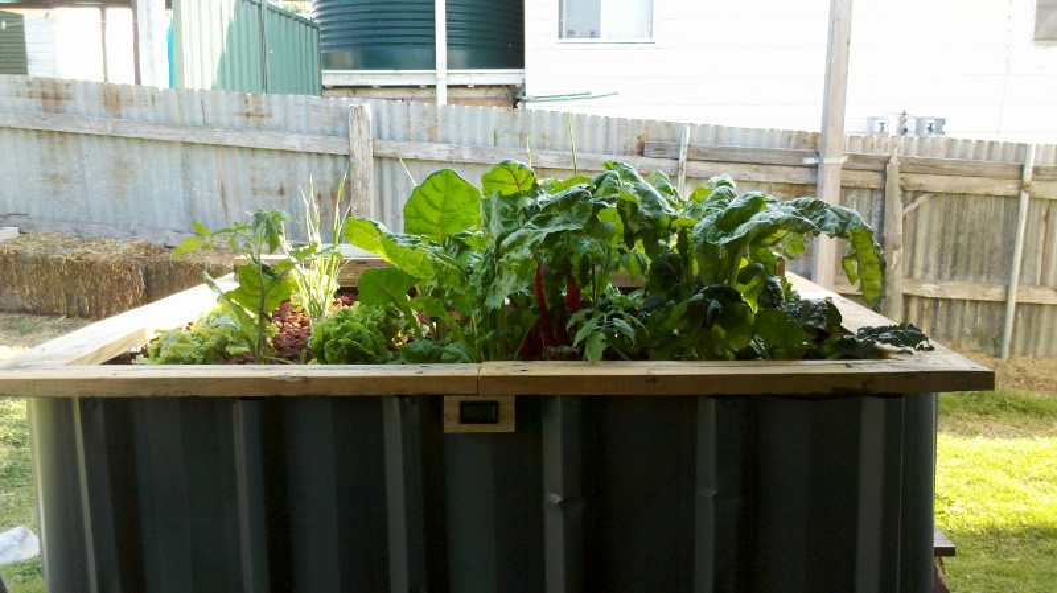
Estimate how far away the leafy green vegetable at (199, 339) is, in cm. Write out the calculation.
Edge pixels: (135, 357), (251, 356)
Physical size: about 18.5 cm
Size in the image = sqrt((251 - 135)^2 + (357 - 356)^2) = 116 px
Focal length: about 840 px
Depth = focal length * physical size / size in the image = 840 * 18.5 / 116 = 134.0 cm
